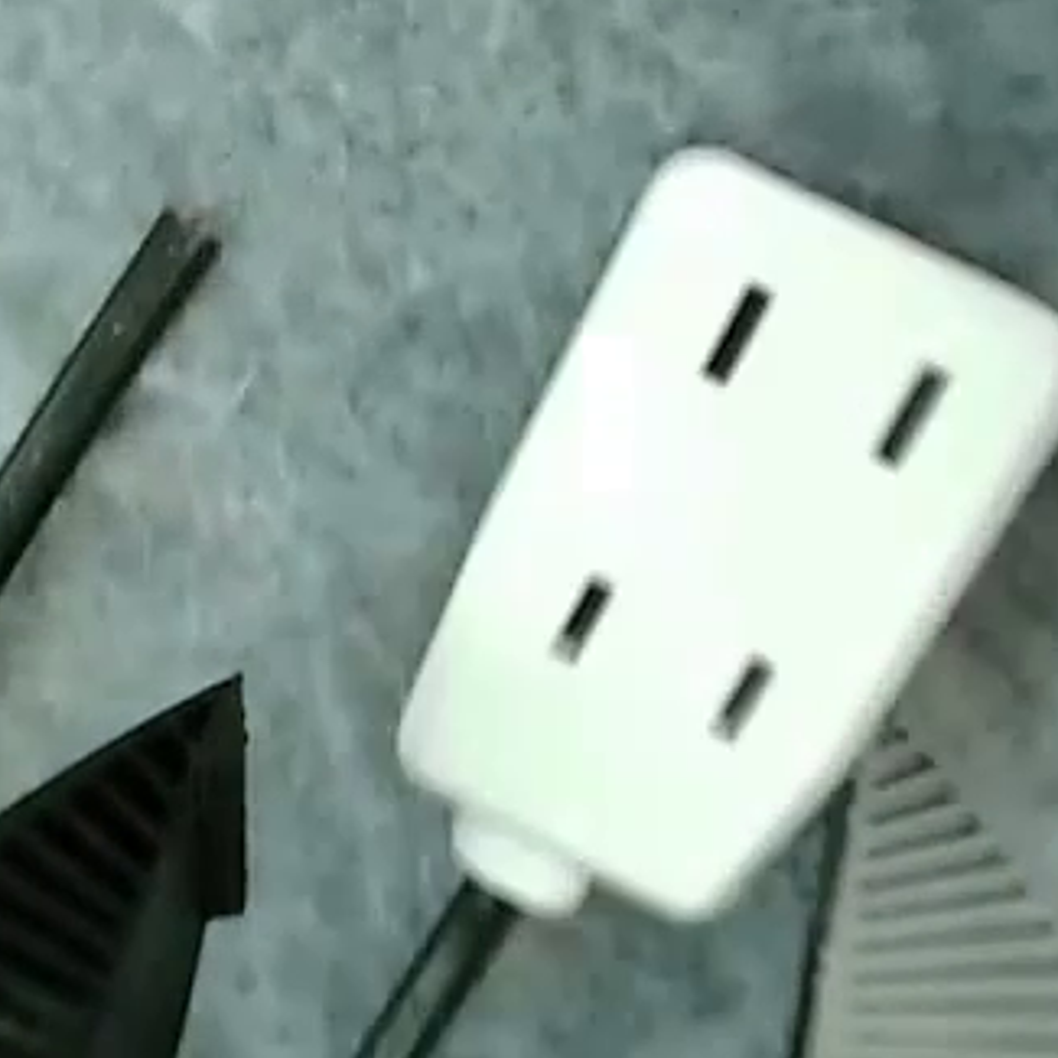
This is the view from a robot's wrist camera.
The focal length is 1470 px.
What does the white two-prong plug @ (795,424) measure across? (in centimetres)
Just about 3.0 centimetres.
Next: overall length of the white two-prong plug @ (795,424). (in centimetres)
I'd say 5.6 centimetres.
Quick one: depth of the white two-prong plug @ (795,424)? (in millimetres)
I'd estimate 97 millimetres.
